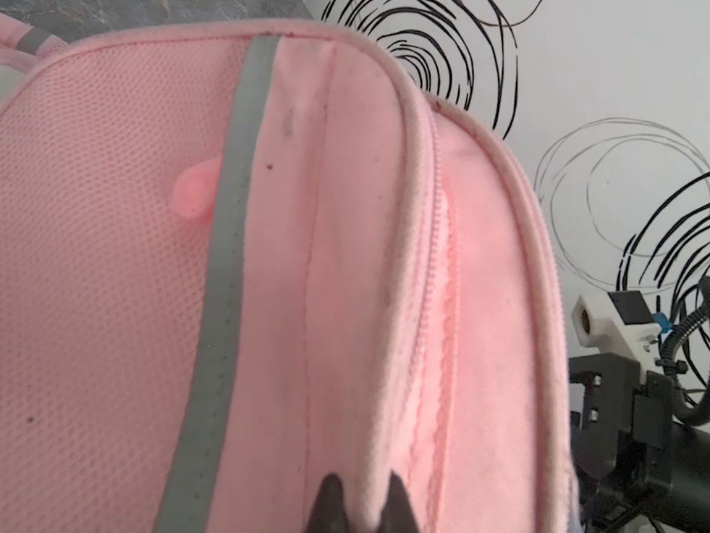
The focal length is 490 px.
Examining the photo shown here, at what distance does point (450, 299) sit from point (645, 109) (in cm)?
52.0

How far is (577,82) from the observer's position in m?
0.537

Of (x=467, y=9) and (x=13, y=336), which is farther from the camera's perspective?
(x=467, y=9)

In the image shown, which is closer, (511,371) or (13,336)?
(511,371)

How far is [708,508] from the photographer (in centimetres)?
27.2

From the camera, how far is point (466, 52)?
0.594 metres

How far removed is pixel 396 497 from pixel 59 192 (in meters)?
0.146

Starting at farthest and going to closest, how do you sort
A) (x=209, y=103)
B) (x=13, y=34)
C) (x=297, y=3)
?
1. (x=297, y=3)
2. (x=13, y=34)
3. (x=209, y=103)

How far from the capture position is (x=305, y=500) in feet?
0.362

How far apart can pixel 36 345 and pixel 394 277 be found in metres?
0.115

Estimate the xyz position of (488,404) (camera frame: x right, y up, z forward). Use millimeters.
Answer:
(30, -29, 113)

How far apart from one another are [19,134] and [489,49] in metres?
0.536

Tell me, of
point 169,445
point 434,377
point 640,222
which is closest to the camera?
point 434,377

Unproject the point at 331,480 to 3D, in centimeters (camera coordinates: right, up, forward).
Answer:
(-0.4, -3.7, 9.4)

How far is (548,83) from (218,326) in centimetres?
54.0

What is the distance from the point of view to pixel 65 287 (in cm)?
15.4

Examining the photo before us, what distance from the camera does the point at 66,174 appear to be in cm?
16.7

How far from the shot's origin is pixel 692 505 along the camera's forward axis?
27.2cm

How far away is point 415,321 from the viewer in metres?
0.102

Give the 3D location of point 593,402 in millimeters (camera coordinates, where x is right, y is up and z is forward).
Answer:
(136, -71, 282)

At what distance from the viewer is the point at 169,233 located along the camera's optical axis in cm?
15.5

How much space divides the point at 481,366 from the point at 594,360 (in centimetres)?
21.5

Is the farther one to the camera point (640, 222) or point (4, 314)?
point (640, 222)
